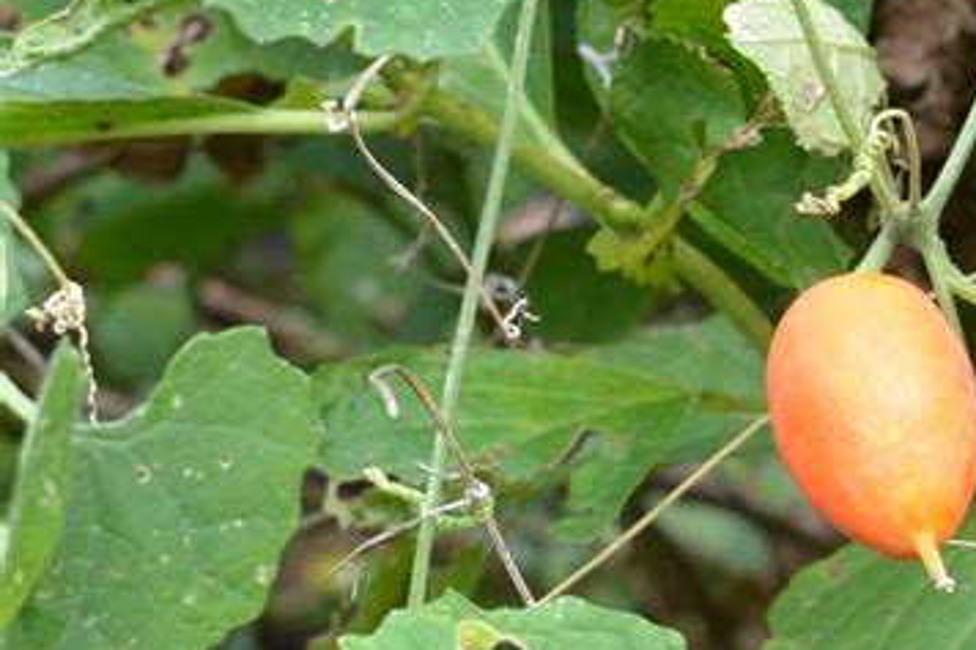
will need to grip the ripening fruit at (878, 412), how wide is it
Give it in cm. 3.6 cm
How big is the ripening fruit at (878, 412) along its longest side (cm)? 5.6 cm
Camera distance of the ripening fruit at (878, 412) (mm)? 753 mm
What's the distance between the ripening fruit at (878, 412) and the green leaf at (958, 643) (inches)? 6.6 in
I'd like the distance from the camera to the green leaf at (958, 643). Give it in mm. 912 mm
